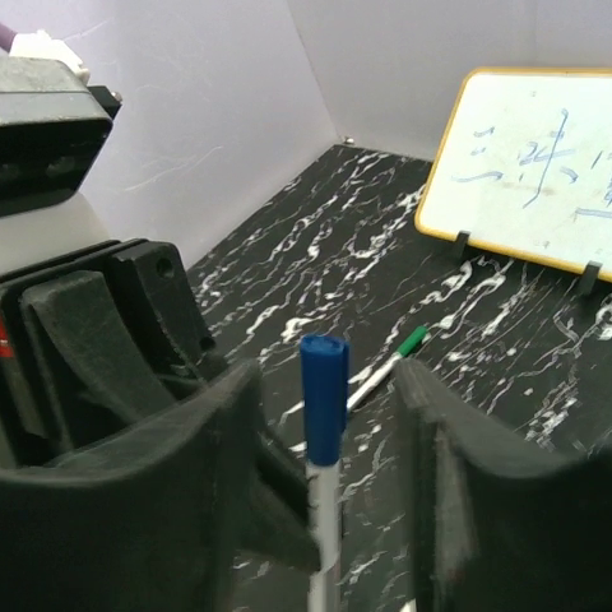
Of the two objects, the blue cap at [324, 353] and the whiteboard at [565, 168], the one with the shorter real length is the blue cap.
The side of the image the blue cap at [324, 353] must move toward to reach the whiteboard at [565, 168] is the right.
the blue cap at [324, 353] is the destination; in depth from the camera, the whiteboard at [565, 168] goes closer
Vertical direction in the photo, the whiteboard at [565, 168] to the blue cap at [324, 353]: down.
